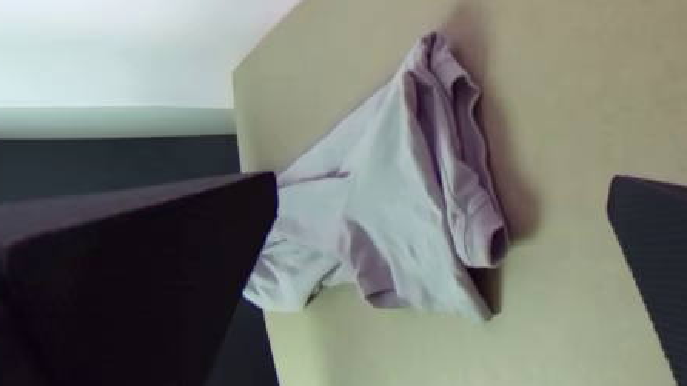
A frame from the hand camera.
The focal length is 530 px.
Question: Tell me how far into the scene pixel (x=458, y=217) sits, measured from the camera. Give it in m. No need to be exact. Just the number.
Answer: 0.37

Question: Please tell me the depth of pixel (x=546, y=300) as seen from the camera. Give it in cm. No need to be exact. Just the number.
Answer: 33

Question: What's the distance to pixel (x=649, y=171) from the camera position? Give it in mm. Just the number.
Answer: 245

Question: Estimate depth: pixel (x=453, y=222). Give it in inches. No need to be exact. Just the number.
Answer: 15

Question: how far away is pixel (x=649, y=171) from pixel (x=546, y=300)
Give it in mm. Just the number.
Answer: 122

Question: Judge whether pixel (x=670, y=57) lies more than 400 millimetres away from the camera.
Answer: No

